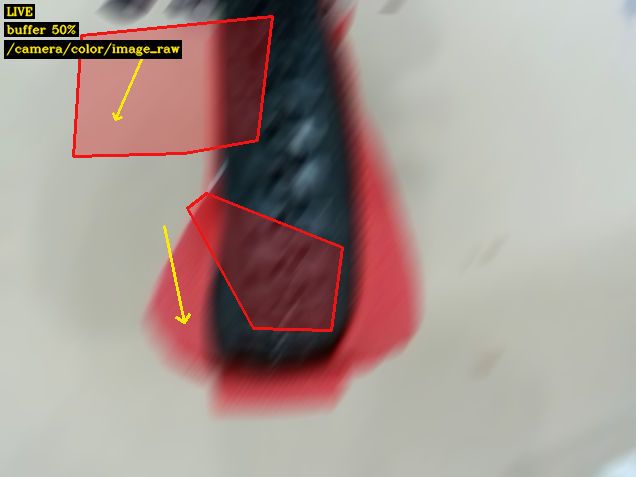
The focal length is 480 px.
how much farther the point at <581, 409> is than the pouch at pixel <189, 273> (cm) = 12
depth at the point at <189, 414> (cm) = 23
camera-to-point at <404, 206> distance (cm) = 24
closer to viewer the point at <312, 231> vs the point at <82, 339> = point at <312, 231>
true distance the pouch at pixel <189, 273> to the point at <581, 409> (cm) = 23
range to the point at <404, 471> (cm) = 22
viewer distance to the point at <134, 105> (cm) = 26
